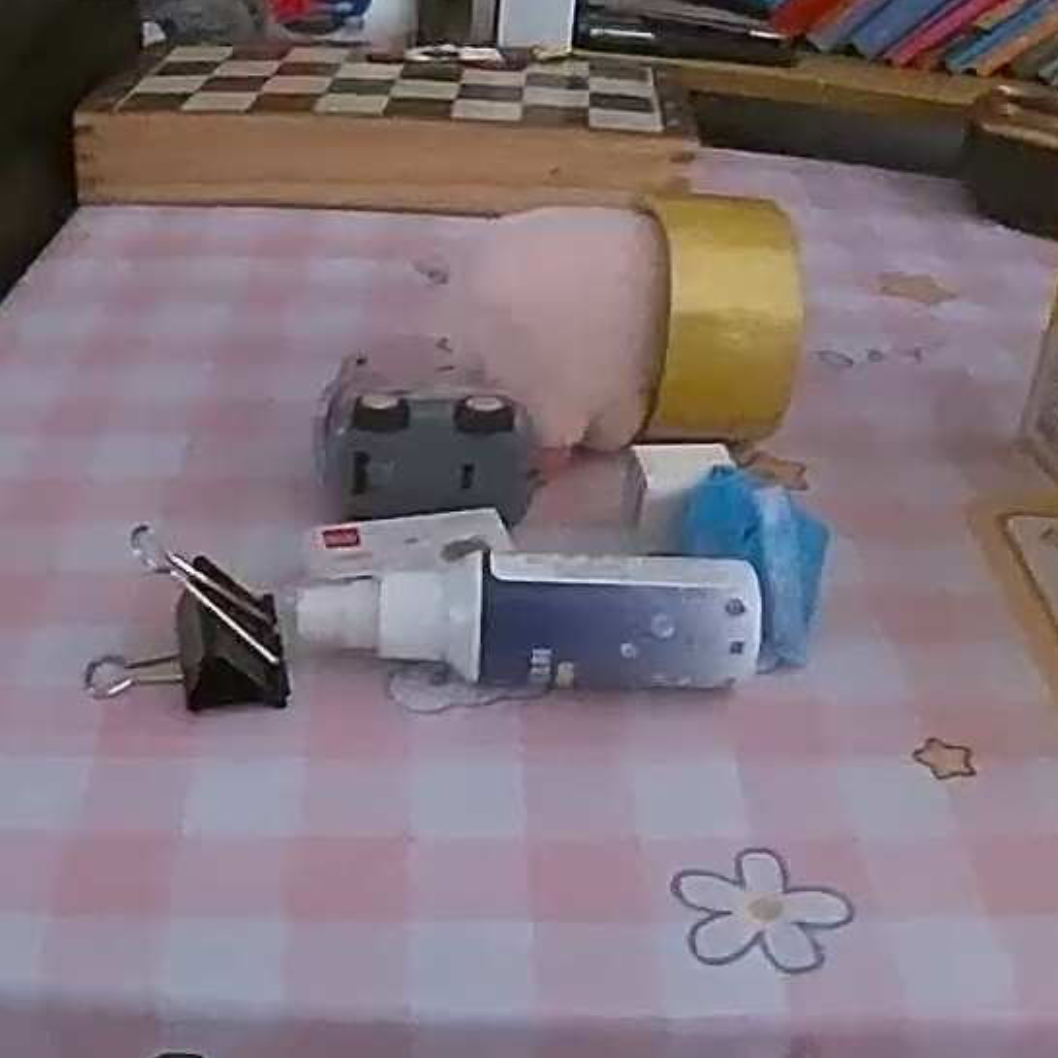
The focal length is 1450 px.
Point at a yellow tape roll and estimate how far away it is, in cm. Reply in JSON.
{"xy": [727, 318], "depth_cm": 42.4}
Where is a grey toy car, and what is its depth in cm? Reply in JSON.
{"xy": [427, 444], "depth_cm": 39.5}
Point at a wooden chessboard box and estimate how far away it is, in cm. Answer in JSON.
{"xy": [388, 115], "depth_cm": 59.3}
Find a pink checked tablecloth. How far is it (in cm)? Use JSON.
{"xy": [398, 909], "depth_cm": 30.6}
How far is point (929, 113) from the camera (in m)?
0.77
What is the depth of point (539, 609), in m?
0.35
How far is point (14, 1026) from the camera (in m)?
0.28
